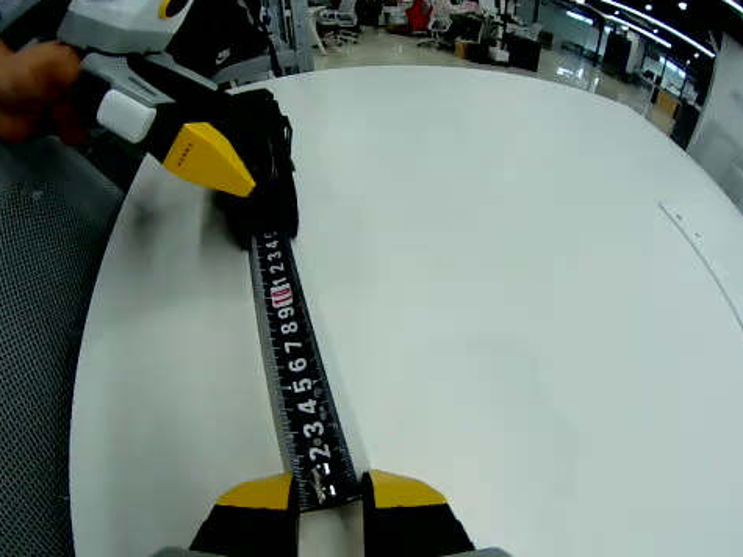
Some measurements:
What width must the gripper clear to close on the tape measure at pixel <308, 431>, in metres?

0.025 m

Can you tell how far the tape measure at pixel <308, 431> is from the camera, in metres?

0.124 m

